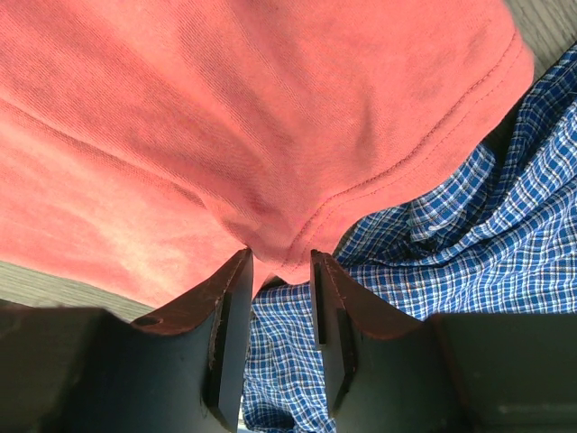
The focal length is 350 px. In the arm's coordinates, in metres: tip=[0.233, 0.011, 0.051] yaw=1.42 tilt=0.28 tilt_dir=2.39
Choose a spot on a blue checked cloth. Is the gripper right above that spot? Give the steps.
Blue checked cloth: at (485, 243)
Going straight down, the gripper lands at: (276, 227)
Error right in the picture ≈ 0.100 m
Error up in the picture ≈ -0.008 m
Picture right, in the arm's axes = (cos(yaw), sin(yaw)) = (cos(1.42), sin(1.42)) = (0.150, 0.989)
Picture up, in the arm's axes = (-sin(yaw), cos(yaw)) = (-0.989, 0.150)
Move = error right × picture right + error up × picture up = 0.100 × (0.150, 0.989) + (-0.008) × (-0.989, 0.150) = (0.023, 0.098) m
New position = tip + move = (0.233, 0.011) + (0.023, 0.098) = (0.256, 0.109) m
Distance to move = √(0.023² + 0.098²) = 0.101 m
Lined up (within 0.02 m)? 0.101 ≥ 0.02, so no
